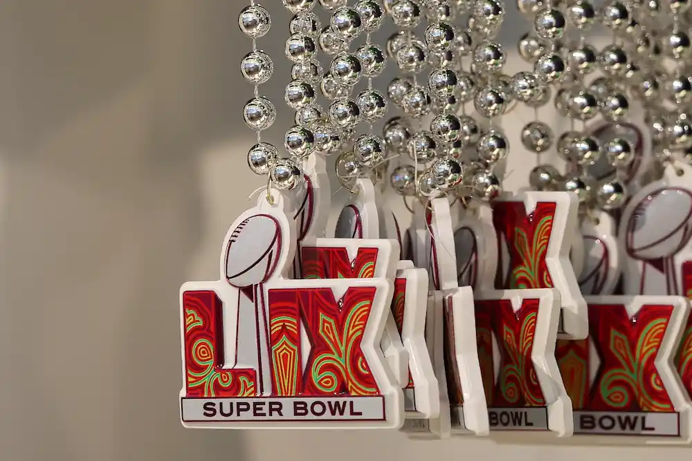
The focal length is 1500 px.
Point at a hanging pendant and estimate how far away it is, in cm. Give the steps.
Position in the image: (282, 339)
Endpoints: (187, 283), (398, 426)
Apparent size = √((398 − 187)² + (426 − 283)²) = 255 px
Physical size ≈ 7.8 cm
Distance = focal length × physical size / apparent size = 1500 × 7.8 / 255 = 45.9 cm
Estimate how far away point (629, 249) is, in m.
0.523
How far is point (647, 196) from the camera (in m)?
0.521
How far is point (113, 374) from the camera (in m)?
0.569
